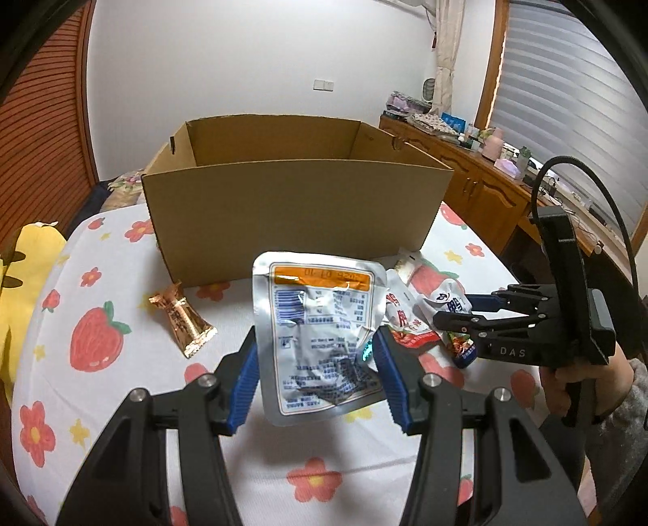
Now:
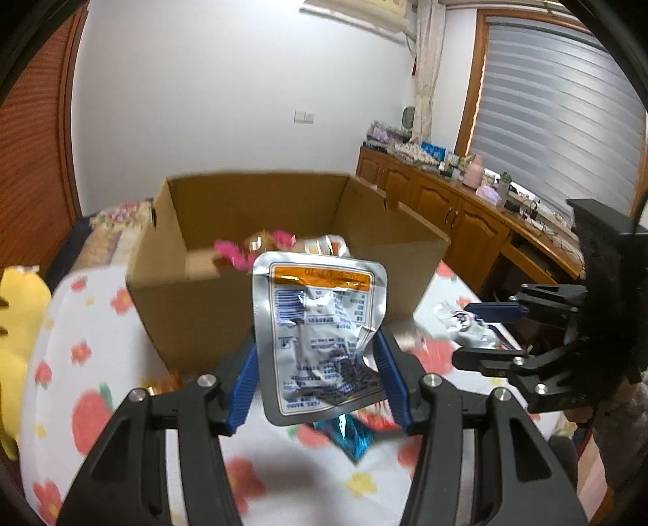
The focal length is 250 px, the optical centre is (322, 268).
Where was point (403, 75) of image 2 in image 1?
[423, 47]
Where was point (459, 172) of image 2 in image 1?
[479, 144]
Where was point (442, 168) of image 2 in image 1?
[461, 139]
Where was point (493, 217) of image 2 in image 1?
[511, 189]
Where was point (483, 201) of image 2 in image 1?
[502, 173]
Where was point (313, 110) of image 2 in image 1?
[332, 78]
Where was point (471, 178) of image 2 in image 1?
[490, 150]
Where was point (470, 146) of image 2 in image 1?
[490, 120]
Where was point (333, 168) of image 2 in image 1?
hidden
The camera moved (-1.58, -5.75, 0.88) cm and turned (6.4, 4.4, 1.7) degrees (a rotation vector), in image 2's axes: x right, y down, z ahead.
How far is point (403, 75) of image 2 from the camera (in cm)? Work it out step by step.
Match in image 1: (423, 47)
Lens distortion: too large to triangulate
Depth by eye ≈ 174.2 cm
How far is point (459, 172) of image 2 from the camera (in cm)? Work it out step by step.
Match in image 1: (479, 144)
Lens distortion: too large to triangulate
Depth by eye ≈ 152.9 cm
